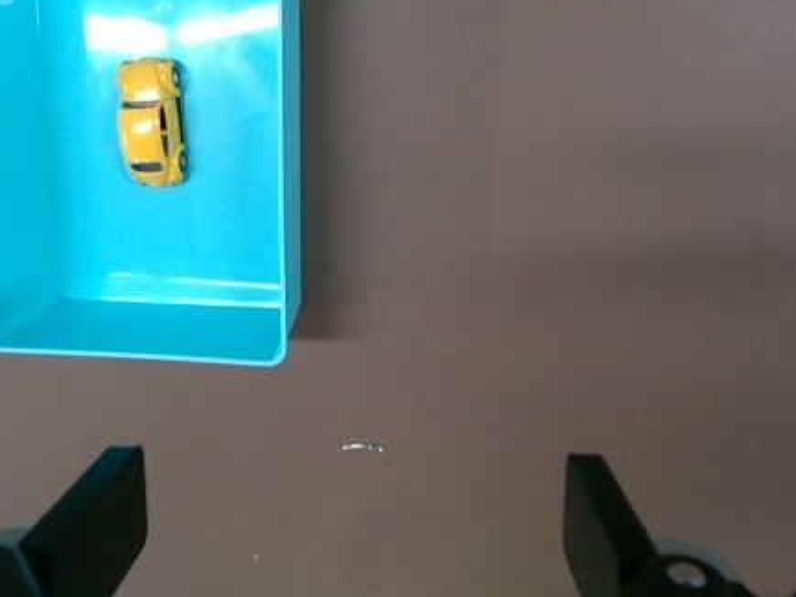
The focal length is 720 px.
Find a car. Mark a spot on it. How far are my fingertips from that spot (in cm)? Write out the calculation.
Where the fingertips would meet: pixel (357, 493), depth ≈ 16.4 cm
Car: pixel (148, 81), depth ≈ 57.1 cm
Forward = object depth − fingertip depth = 57.1 − 16.4 = 40.7 cm
Right of the fingertips ≈ -19.3 cm
Down from the fingertips ≈ -17.6 cm
Straight-line distance = √(forward² + right² + down²) = √(40.7² + (-19.3)² + (-17.6)²) = 48.4 cm
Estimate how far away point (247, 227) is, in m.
0.619
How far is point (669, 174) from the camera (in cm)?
58.5
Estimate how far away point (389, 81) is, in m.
0.585
